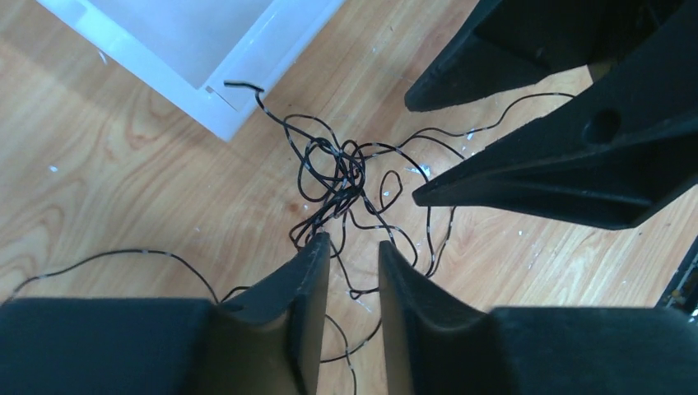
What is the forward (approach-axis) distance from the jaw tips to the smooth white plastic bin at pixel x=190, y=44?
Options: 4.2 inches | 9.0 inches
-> 4.2 inches
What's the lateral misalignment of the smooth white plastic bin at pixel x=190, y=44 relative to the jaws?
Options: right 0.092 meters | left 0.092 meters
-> left 0.092 meters
